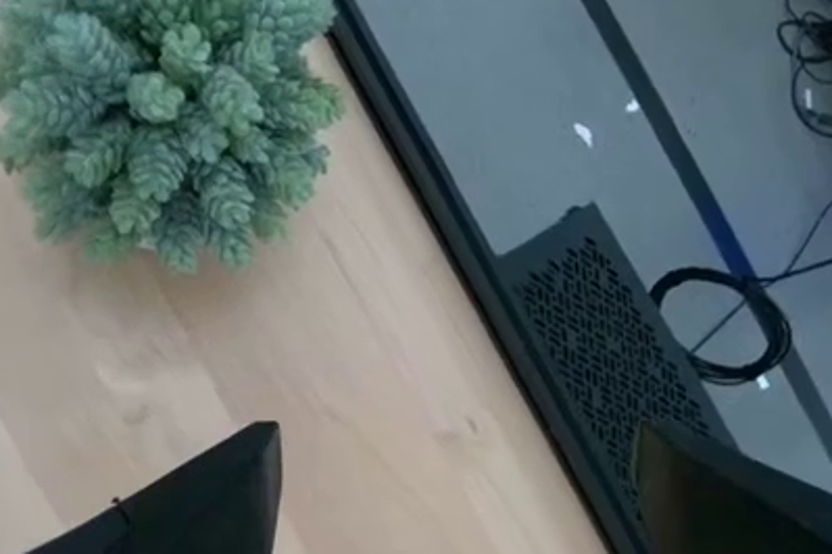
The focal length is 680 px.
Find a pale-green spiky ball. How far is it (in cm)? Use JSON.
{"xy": [149, 80], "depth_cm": 23.9}
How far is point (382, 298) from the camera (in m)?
0.398
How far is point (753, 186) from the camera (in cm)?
170.2
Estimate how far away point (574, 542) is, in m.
0.413
